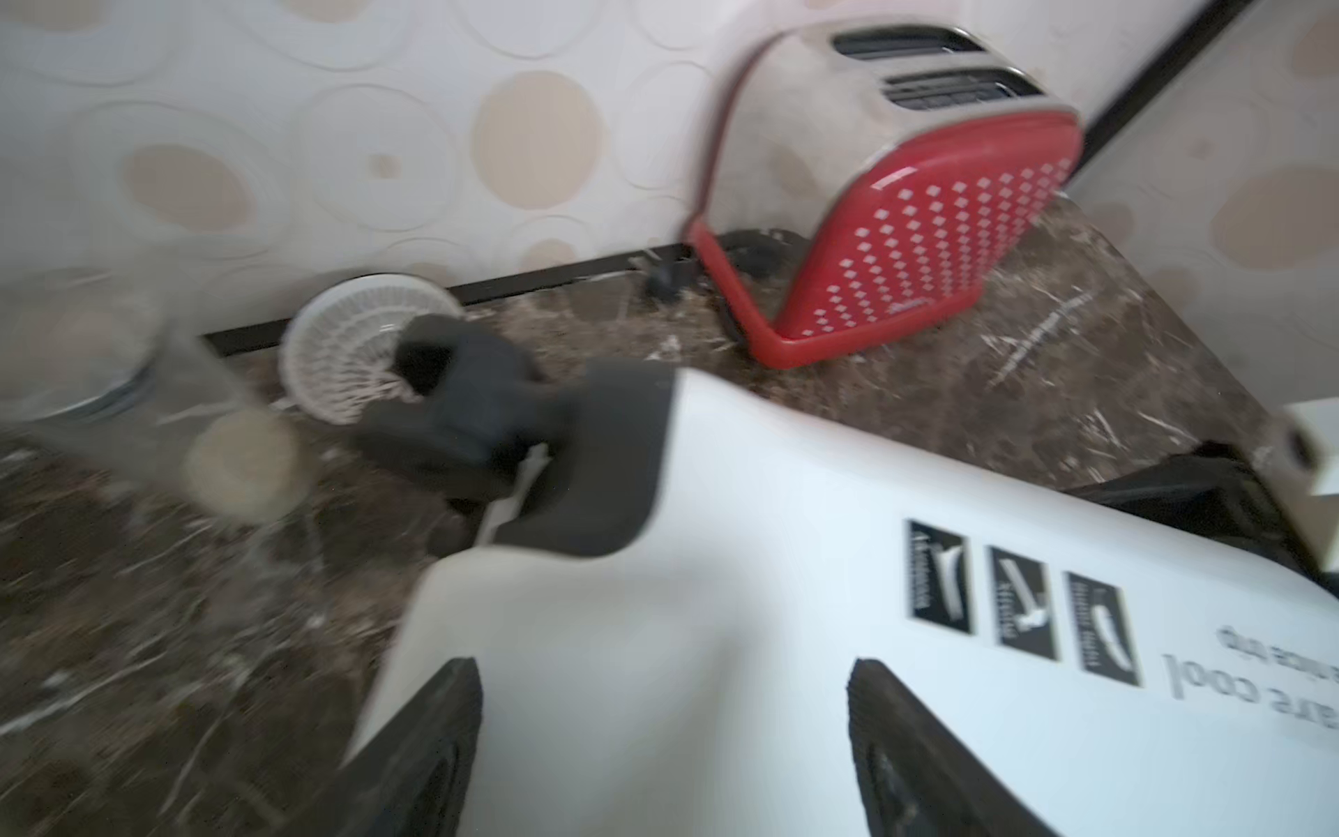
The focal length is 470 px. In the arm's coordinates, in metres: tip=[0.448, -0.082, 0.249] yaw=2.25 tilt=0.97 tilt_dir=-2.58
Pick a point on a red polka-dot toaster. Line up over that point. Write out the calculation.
Red polka-dot toaster: at (895, 152)
Going straight down, the gripper lands at: (604, 685)
Offset right in the picture ≈ 0.156 m
Offset up in the picture ≈ 0.275 m
Picture right, in the arm's axes = (cos(yaw), sin(yaw)) = (cos(2.25), sin(2.25)) = (-0.628, 0.778)
Picture up, in the arm's axes = (-sin(yaw), cos(yaw)) = (-0.778, -0.628)
Move = offset right · picture right + offset up · picture up = 0.156 · (-0.628, 0.778) + 0.275 · (-0.778, -0.628) = (-0.312, -0.051) m
New position = tip + move = (0.448, -0.082) + (-0.312, -0.051) = (0.136, -0.133) m
Distance to move = √((-0.312)² + (-0.051)²) = 0.316 m
Lined up before moving (within 0.02 m)? 0.316 ≥ 0.02, so no
